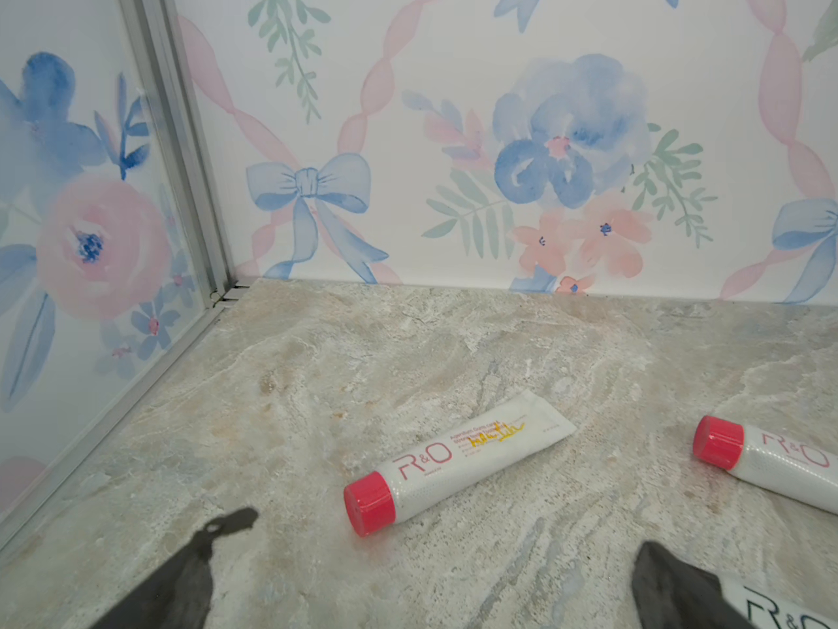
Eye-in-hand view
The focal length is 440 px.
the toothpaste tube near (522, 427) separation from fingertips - 8.1 in
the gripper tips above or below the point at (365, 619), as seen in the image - above
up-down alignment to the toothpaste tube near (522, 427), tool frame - down 4.4 in
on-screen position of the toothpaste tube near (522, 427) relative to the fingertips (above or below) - above
